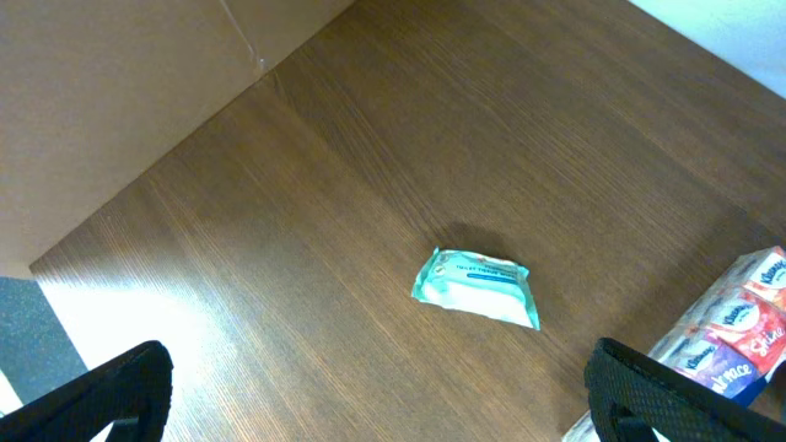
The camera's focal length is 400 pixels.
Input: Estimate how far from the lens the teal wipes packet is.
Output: around 38.8 cm
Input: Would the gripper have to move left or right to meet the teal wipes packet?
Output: right
